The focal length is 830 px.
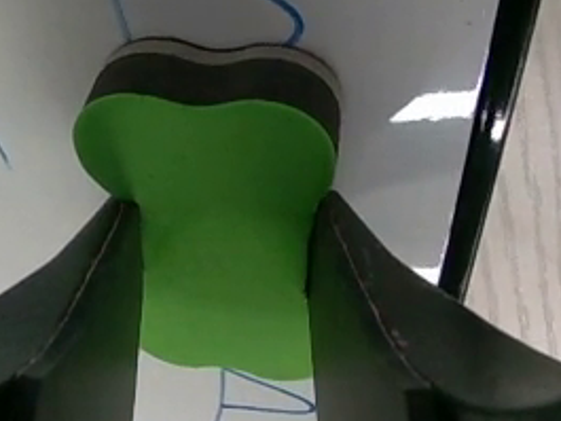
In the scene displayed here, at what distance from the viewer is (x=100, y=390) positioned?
96 millimetres

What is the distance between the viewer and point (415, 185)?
15.8 cm

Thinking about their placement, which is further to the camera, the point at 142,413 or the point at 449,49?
the point at 142,413

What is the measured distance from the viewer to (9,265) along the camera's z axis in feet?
0.630

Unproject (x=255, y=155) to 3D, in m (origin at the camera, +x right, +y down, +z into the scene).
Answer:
(-0.004, -0.009, 0.133)

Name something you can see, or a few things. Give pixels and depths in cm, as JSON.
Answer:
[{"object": "green eraser", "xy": [210, 166], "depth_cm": 13.5}]

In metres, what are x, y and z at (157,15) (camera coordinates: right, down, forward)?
(-0.021, -0.032, 0.134)

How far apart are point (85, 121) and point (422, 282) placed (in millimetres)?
62

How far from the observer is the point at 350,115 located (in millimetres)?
147

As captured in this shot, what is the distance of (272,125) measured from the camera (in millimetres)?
129

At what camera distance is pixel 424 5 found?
128 millimetres

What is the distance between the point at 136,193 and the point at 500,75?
6.4 centimetres

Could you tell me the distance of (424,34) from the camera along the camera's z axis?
0.132 meters

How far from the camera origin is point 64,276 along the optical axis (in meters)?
0.101

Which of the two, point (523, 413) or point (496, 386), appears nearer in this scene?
point (523, 413)

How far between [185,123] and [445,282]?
0.247 ft

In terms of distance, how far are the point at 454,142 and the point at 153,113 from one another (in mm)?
55
